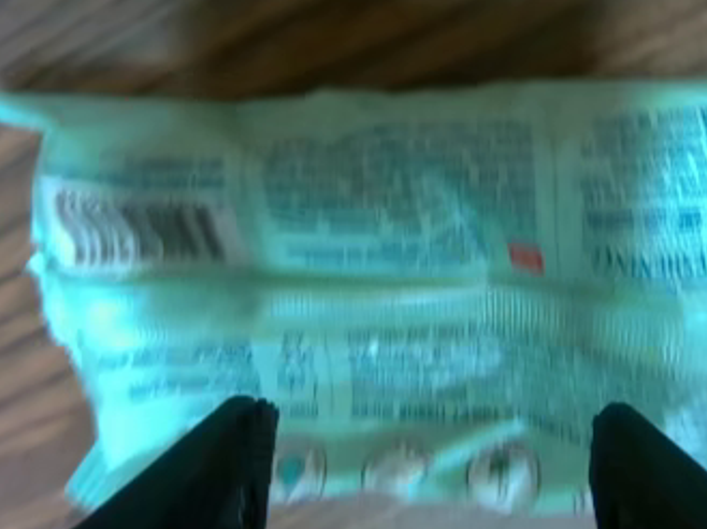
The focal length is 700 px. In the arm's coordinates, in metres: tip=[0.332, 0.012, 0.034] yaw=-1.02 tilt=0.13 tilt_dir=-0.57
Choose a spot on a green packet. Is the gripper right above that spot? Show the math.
Green packet: at (435, 265)
Where the gripper would land: (419, 336)
Offset right in the image ~ 0.002 m
Offset up in the image ~ 0.013 m
Image right, in the arm's axes = (cos(yaw), sin(yaw)) = (cos(-1.02), sin(-1.02)) = (0.523, -0.852)
Image up, in the arm's axes = (-sin(yaw), cos(yaw)) = (0.852, 0.523)
Move = offset right * image right + offset up * image up = 0.002 * (0.523, -0.852) + 0.013 * (0.852, 0.523) = (0.012, 0.005) m
New position = tip + move = (0.332, 0.012) + (0.012, 0.005) = (0.344, 0.017) m
Distance to move = sqrt(0.012**2 + 0.005**2) = 0.013 m
Lined up (within 0.02 m)? 0.013 < 0.02, so yes
